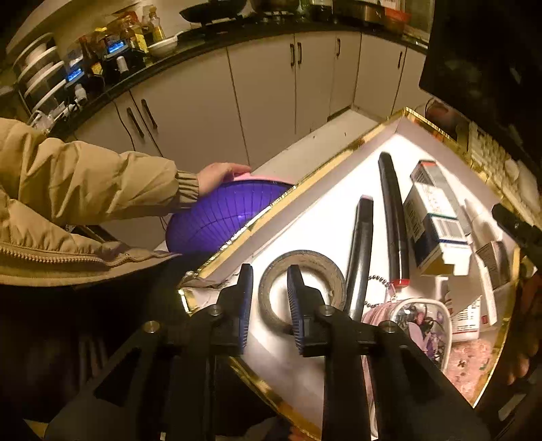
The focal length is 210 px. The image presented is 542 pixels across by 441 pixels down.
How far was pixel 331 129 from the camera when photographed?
1.351 metres

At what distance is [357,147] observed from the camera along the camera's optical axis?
0.167 m

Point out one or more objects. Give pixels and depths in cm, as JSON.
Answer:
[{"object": "grey tape roll", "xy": [314, 261], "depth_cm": 13.6}, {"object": "purple basket", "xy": [216, 217], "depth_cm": 39.1}]

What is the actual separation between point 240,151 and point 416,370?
1.044m

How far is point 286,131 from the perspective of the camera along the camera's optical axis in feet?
3.760

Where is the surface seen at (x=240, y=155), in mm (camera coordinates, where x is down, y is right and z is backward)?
(-334, -144, -1013)

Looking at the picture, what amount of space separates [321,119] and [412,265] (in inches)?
55.67

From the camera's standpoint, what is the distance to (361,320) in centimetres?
12.5

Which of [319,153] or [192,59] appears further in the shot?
[319,153]

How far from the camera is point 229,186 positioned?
1.235ft

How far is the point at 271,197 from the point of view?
39.1 centimetres

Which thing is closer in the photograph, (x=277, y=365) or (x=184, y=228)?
(x=277, y=365)

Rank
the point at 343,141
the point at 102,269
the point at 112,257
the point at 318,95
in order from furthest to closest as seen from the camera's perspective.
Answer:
1. the point at 343,141
2. the point at 318,95
3. the point at 112,257
4. the point at 102,269

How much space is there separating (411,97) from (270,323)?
1643 mm

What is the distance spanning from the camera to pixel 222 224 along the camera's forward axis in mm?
397

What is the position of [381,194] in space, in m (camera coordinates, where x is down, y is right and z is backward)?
(-0.026, 0.108, -0.179)

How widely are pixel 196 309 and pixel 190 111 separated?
0.753 metres

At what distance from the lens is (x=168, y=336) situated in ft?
0.217
